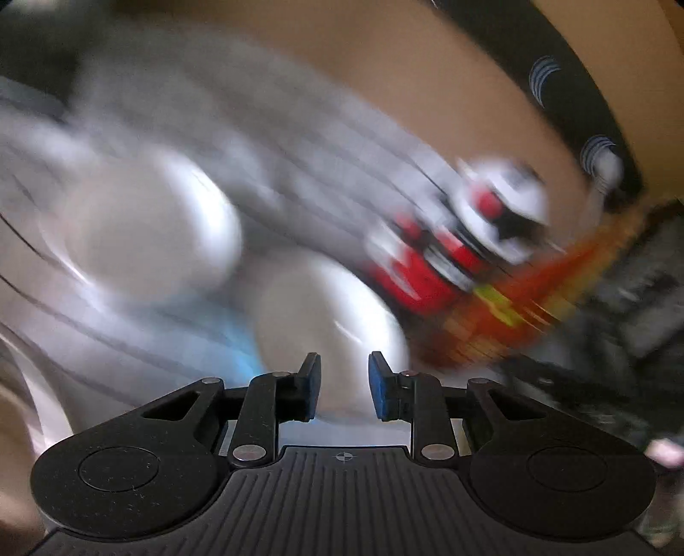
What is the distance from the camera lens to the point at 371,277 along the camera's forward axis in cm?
40.2

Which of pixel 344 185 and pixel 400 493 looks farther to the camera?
pixel 344 185

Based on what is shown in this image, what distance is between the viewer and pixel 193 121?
0.883ft

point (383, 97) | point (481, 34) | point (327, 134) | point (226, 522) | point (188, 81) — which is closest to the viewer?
point (226, 522)

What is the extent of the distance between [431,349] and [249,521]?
1.209ft

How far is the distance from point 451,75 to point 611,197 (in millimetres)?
248

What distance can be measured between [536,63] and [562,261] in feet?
0.682

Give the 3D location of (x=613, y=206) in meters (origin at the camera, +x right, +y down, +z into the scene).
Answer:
(0.342, -0.097, 0.288)

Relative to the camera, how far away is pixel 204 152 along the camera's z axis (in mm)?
287

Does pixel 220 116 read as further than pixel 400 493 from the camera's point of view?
Yes

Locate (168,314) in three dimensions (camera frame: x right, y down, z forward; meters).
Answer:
(-0.153, 0.027, 0.250)

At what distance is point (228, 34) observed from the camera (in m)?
0.236

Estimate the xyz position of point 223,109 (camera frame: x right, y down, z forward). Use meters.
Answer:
(-0.121, -0.176, 0.273)

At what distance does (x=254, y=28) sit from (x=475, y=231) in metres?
0.301

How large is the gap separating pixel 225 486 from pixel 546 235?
333 mm

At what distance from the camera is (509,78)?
260 millimetres

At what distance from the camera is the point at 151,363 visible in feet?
0.720

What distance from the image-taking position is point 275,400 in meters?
0.086

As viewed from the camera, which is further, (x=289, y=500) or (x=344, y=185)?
(x=344, y=185)

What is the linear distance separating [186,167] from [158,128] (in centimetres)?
8.6

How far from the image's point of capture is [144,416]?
0.066 m

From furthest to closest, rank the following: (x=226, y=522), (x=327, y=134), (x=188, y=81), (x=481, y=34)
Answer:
1. (x=327, y=134)
2. (x=188, y=81)
3. (x=481, y=34)
4. (x=226, y=522)

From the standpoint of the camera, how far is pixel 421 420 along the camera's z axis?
0.239ft
